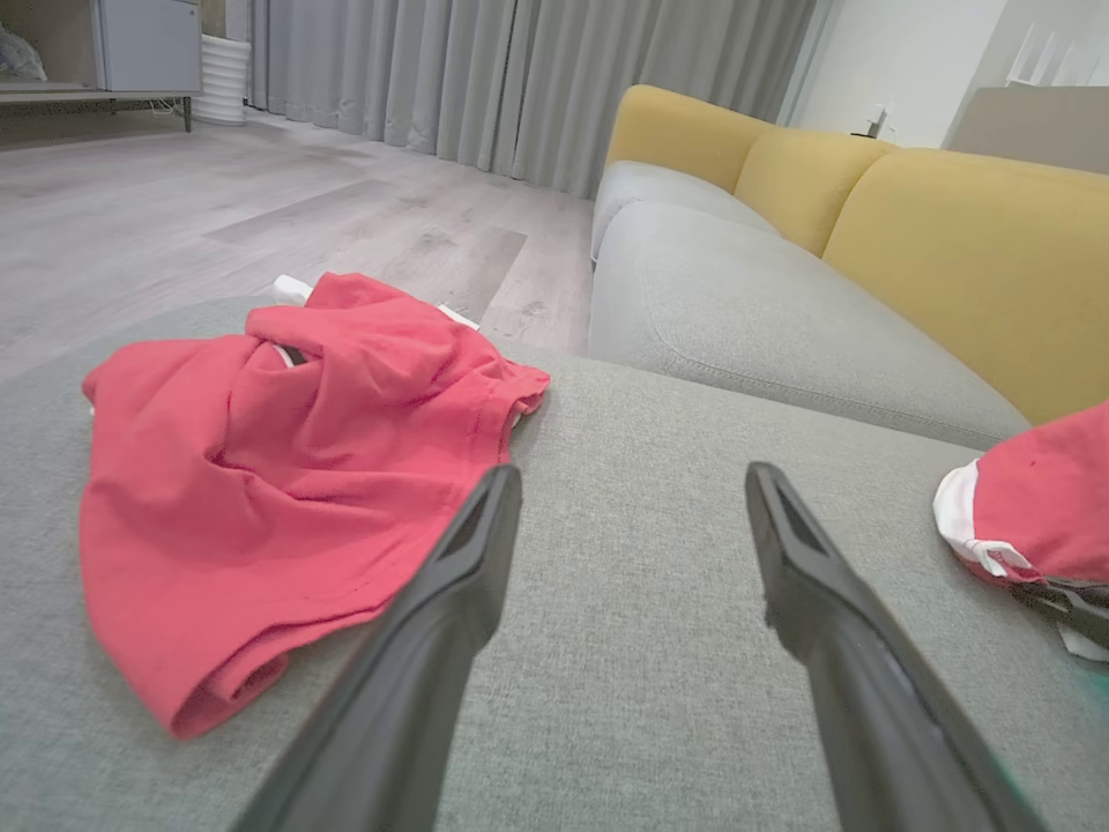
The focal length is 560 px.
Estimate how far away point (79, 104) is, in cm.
213.8
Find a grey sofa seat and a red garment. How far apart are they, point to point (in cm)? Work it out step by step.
Grey sofa seat: at (727, 313), depth: about 70.6 cm
Red garment: at (285, 475), depth: about 20.8 cm
Difference in the image plane: about 30.2 cm
Depth difference = 70.6 - 20.8 = 49.8 cm
Straight-line distance = sqrt(difference in the image plane^2 + depth difference^2) = sqrt(30.2^2 + 49.8^2) = 58.2 cm
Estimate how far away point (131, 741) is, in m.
0.14
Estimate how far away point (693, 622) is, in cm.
21.9
